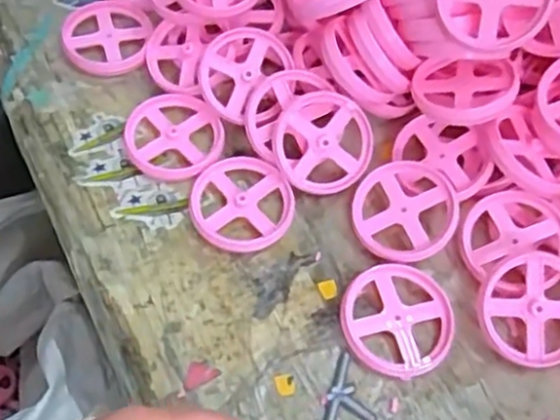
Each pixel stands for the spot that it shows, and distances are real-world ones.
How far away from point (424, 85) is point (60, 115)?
0.24 metres

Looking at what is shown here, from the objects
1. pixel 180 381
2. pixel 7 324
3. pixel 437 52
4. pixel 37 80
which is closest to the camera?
pixel 180 381

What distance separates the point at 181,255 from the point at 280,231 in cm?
6.2

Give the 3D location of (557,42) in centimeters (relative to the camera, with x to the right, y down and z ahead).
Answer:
(17.8, -10.8, 41.6)

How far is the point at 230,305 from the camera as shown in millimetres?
388

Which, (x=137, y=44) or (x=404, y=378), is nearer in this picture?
(x=404, y=378)

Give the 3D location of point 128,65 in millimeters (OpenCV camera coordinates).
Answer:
(-109, -103, 466)

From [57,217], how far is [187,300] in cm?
9.7

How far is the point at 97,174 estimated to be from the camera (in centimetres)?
42.3

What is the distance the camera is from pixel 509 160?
41.9 centimetres

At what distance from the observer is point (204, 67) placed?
440mm

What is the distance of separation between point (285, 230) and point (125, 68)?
173 millimetres

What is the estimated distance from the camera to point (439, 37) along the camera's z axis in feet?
1.31

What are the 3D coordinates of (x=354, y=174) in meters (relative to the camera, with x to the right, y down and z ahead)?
(0.049, -0.023, 0.427)

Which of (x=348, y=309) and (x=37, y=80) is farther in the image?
(x=37, y=80)

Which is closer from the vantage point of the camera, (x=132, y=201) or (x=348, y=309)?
(x=348, y=309)

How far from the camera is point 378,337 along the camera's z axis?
15.07 inches

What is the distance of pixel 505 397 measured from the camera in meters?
0.37

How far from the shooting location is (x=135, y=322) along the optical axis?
0.38 metres

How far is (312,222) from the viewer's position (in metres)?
0.42

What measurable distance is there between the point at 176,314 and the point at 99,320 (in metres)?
0.04

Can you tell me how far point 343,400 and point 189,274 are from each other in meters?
0.12

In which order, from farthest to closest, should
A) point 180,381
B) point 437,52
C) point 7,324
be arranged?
point 7,324
point 437,52
point 180,381
